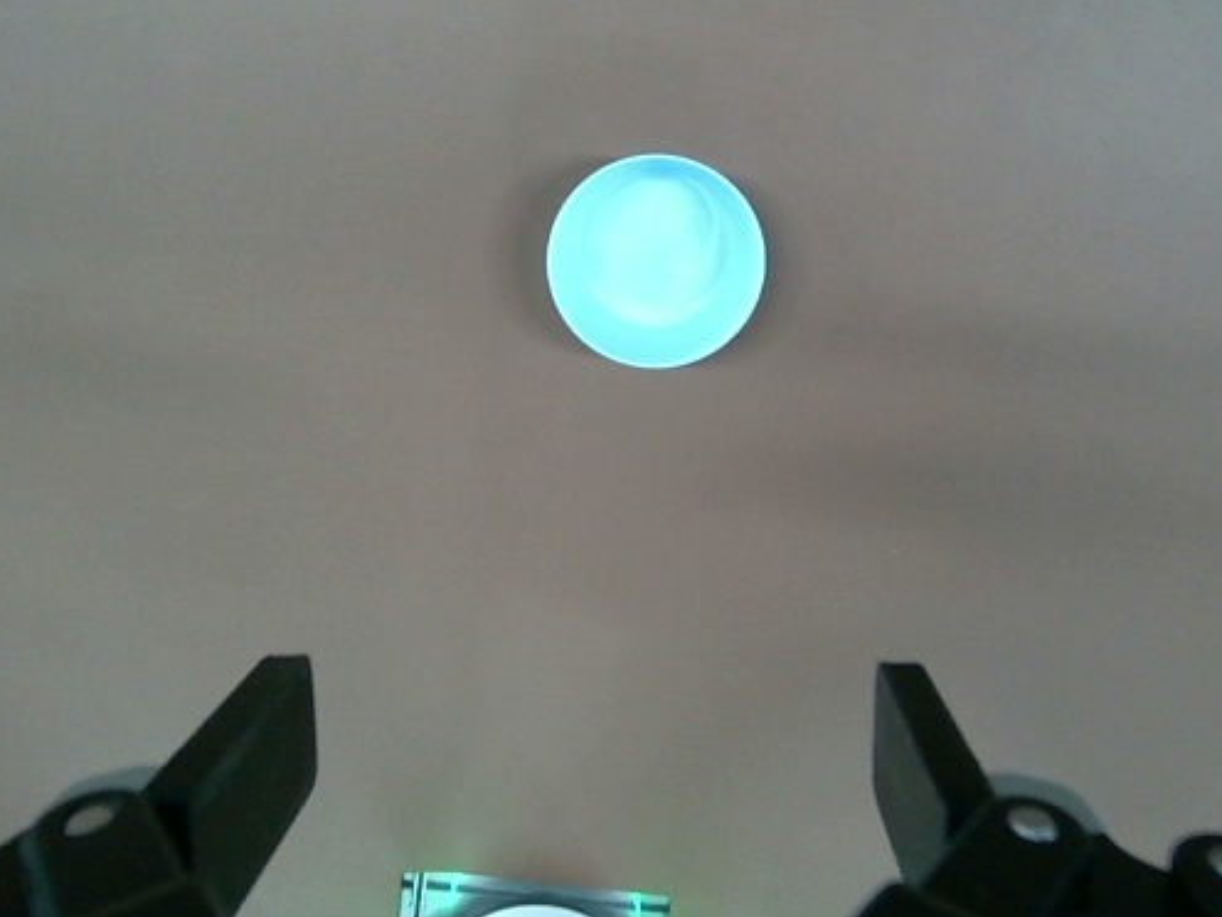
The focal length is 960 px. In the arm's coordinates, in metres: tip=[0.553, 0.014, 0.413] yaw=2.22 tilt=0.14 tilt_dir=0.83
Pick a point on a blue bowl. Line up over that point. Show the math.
Blue bowl: at (656, 240)
Spot straight below the gripper: (623, 264)
Error right in the image ≈ 0.019 m
Error up in the image ≈ 0.014 m
Image right, in the arm's axes = (cos(yaw), sin(yaw)) = (cos(2.22), sin(2.22)) = (-0.605, 0.797)
Image up, in the arm's axes = (-sin(yaw), cos(yaw)) = (-0.797, -0.605)
Move = error right × image right + error up × image up = 0.019 × (-0.605, 0.797) + 0.014 × (-0.797, -0.605) = (-0.023, 0.007) m
Goal = tip + move = (0.553, 0.014) + (-0.023, 0.007) = (0.530, 0.021) m
Distance to move = √((-0.023)² + 0.007²) = 0.024 m
Lined up before moving (within 0.02 m)? 0.024 ≥ 0.02, so no
